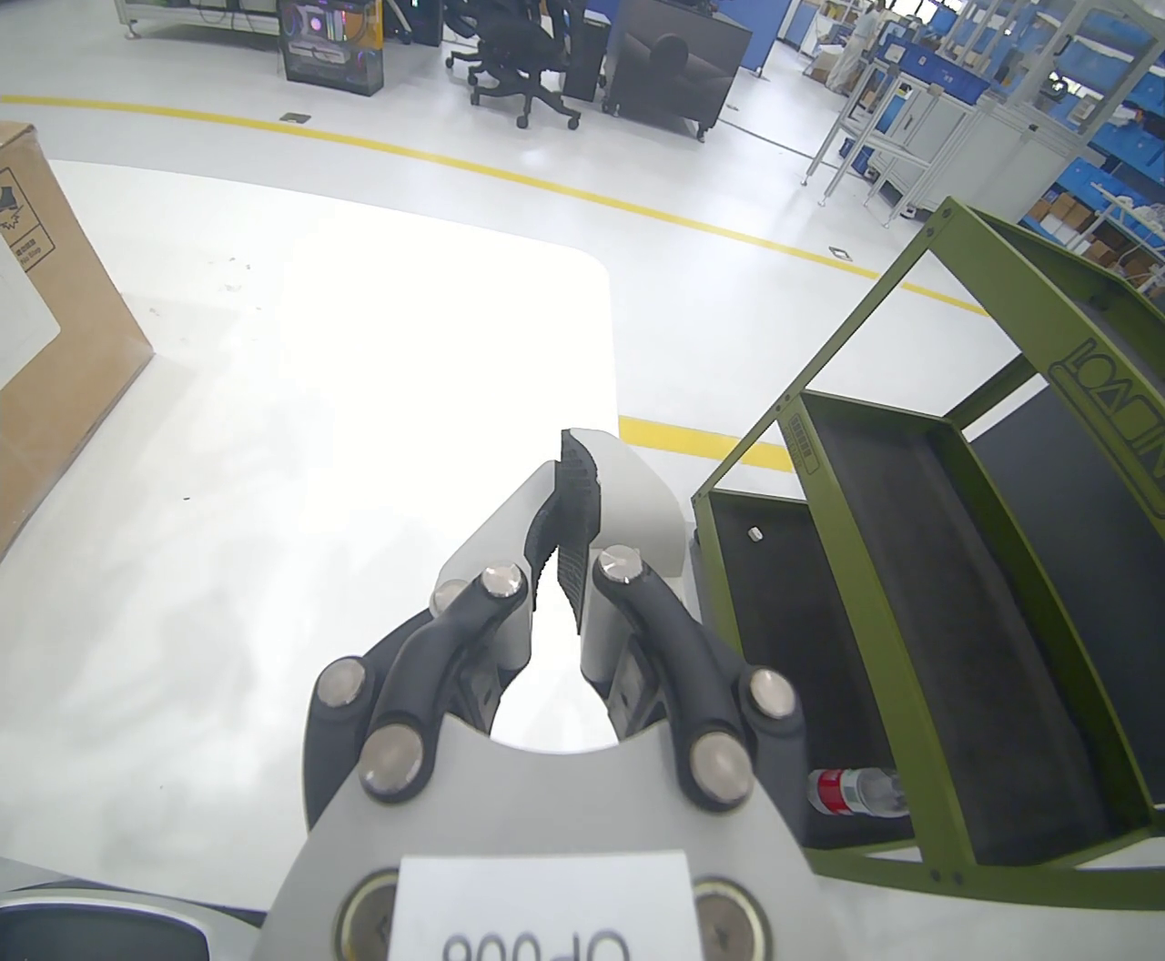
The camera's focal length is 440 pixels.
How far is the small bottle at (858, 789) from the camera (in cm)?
62.2
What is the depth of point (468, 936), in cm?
4.4
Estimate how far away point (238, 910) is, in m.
0.179
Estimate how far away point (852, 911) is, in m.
0.693
